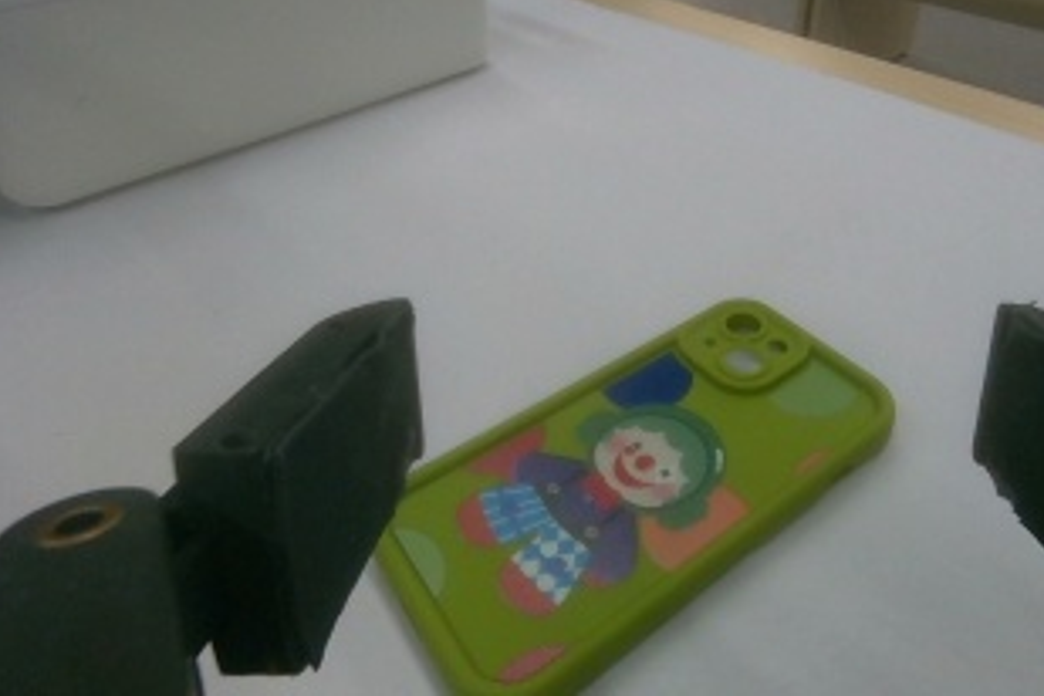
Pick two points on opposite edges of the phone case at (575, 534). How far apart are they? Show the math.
Physical size ~ 15.2 cm
Edge pixels: (416, 627), (863, 368)
Size in the image = sqrt((863 - 416)**2 + (627 - 368)**2) = 517 px
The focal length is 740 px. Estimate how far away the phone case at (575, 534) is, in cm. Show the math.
Distance = focal length * physical size / size in the image = 740 * 15.2 / 517 = 21.8 cm
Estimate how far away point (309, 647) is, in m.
0.070
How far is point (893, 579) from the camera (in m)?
0.197
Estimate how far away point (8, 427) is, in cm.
24.0
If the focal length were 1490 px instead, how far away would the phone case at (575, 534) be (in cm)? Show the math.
Distance = focal length * physical size / size in the image = 1490 * 15.2 / 517 = 43.8 cm
